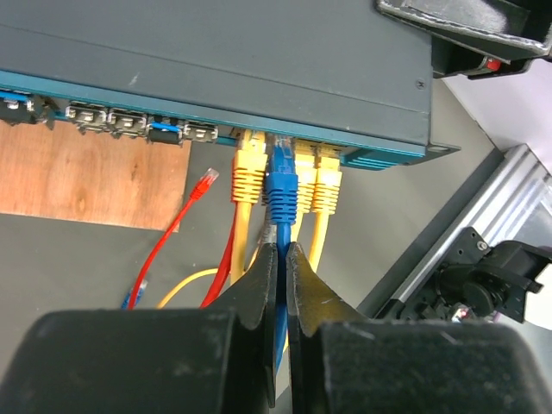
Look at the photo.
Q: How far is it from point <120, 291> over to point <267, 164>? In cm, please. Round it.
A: 31
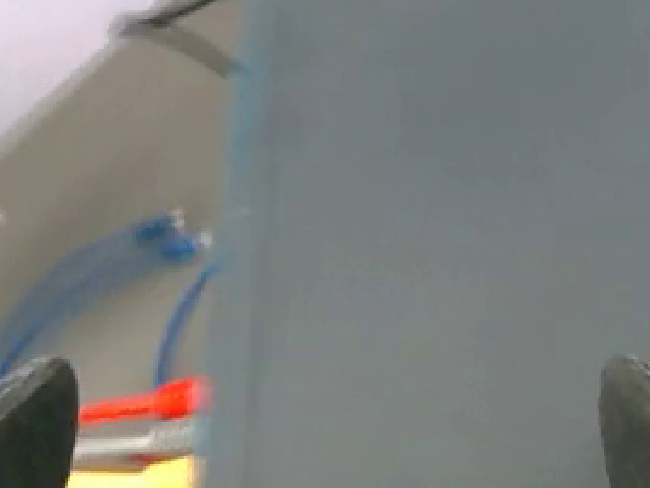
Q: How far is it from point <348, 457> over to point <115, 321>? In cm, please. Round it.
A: 52
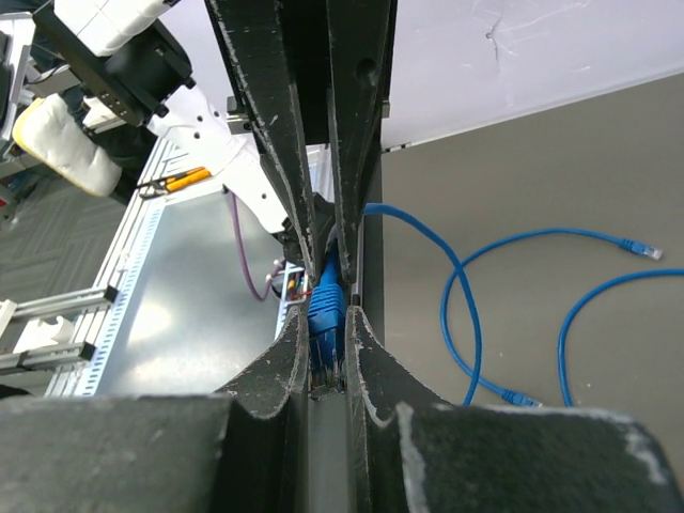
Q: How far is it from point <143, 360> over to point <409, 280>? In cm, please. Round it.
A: 47
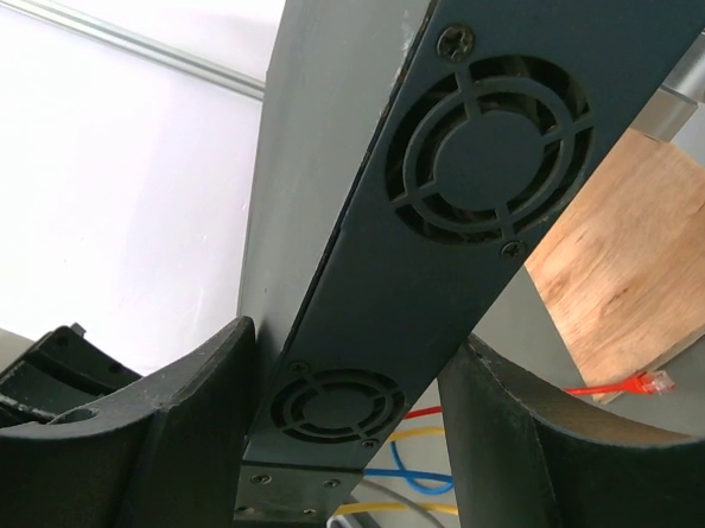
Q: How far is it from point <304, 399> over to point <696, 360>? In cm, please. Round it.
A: 31
